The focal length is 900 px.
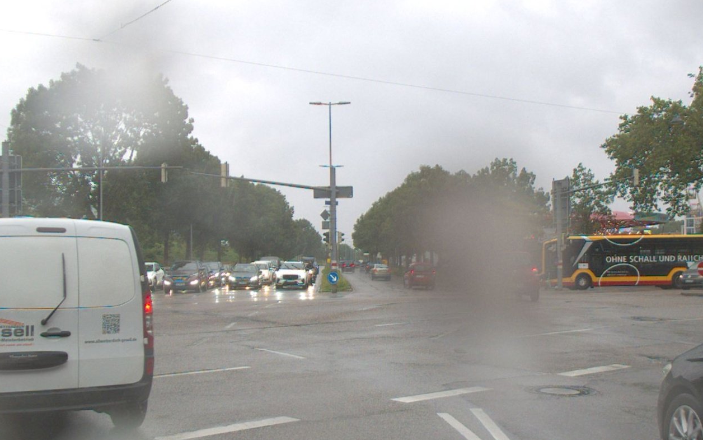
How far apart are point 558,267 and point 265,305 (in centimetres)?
3041

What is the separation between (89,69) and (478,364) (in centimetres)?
4809

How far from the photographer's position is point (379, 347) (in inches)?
569

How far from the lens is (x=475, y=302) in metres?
24.6

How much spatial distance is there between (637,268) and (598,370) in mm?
46302

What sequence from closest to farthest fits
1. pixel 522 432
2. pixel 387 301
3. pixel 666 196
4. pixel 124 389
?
pixel 124 389 < pixel 522 432 < pixel 387 301 < pixel 666 196

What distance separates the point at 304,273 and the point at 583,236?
17.4 meters

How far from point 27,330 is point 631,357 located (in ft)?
31.3

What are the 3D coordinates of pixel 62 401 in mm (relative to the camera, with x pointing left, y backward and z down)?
(2180, -6765, 1304)

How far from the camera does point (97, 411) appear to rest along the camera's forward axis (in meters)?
6.82

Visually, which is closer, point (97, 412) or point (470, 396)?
point (97, 412)

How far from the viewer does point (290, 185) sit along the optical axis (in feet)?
154

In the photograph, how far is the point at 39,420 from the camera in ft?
21.8

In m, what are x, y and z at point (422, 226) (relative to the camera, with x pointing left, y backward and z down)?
(-5.78, -73.91, 0.47)

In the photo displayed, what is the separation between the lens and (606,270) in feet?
184

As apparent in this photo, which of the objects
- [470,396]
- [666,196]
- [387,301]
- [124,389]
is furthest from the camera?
[666,196]

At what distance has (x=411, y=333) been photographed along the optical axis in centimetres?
1655

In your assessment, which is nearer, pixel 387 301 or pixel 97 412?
pixel 97 412

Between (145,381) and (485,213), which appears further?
(485,213)

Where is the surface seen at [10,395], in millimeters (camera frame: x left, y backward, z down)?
(2527, -6637, 1238)

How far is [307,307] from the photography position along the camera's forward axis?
74.1ft

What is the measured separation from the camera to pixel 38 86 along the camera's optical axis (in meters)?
57.6

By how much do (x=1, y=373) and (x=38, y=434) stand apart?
0.50m
